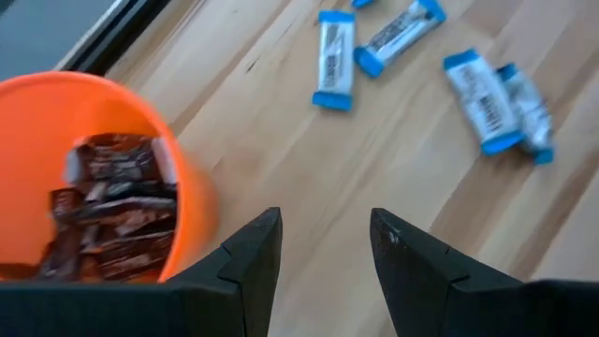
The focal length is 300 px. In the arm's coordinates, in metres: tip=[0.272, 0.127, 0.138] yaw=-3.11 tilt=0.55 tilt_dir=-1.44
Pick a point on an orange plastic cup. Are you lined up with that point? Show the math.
Orange plastic cup: pixel (61, 106)
Going straight down, the gripper lands at: (324, 229)
Gap right in the picture ≈ -0.157 m
Gap up in the picture ≈ 0.071 m
Picture right, in the arm's axes = (cos(yaw), sin(yaw)) = (cos(-3.11), sin(-3.11)) = (-1.000, -0.032)
Picture up, in the arm's axes = (-sin(yaw), cos(yaw)) = (0.032, -1.000)
Move = gap right × picture right + gap up × picture up = -0.157 × (-1.000, -0.032) + 0.071 × (0.032, -1.000) = (0.159, -0.066) m
Target = tip + move = (0.272, 0.127) + (0.159, -0.066) = (0.431, 0.061) m
Length of the move = √(0.159² + (-0.066)²) = 0.172 m
Lined up (within 0.02 m)? 0.172 ≥ 0.02, so no
